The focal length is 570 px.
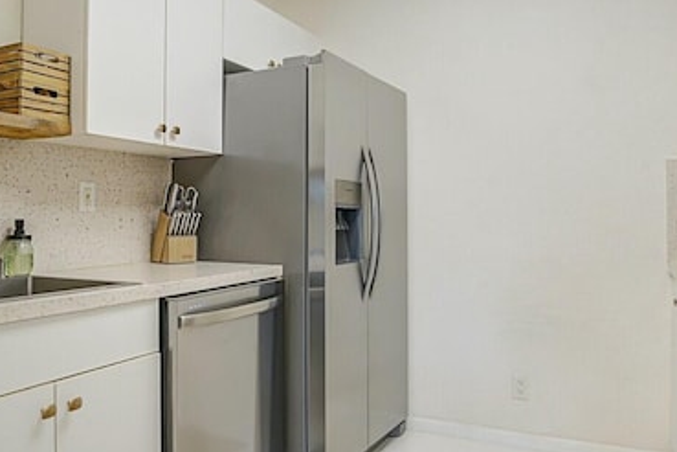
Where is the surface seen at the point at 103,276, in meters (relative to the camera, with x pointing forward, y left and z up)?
(2.01, 0.81, -0.18)

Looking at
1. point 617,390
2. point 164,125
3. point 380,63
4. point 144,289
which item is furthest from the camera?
point 380,63

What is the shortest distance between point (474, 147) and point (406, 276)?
758 mm

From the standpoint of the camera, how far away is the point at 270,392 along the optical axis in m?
2.23

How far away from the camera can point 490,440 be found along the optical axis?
283 cm

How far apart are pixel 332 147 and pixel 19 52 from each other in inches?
43.4

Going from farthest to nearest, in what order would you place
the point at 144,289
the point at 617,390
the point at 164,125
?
the point at 617,390, the point at 164,125, the point at 144,289

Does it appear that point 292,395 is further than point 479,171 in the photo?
No

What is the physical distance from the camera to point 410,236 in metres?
3.04

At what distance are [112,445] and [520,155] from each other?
2.16 metres

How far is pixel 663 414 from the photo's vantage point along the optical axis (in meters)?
2.49

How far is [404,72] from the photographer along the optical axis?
306 centimetres

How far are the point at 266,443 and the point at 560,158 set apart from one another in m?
1.86

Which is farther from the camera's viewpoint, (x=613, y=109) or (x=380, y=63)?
(x=380, y=63)

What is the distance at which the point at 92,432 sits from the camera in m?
1.58

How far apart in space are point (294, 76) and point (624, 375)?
2010 mm

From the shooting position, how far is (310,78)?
224cm

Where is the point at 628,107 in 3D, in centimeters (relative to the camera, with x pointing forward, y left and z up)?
(257, -136, 55)

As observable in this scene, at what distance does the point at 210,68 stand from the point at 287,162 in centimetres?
52

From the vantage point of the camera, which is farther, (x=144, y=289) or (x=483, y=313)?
(x=483, y=313)

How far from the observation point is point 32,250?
1.99 m

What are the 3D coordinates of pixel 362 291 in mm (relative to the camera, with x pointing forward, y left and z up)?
(2537, -112, -293)

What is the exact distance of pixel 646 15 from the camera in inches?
99.6
